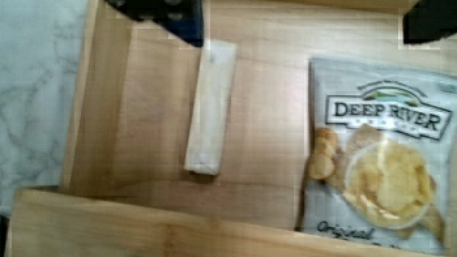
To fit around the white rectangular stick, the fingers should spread 2.9 cm.
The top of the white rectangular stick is 6.1 cm above the counter.
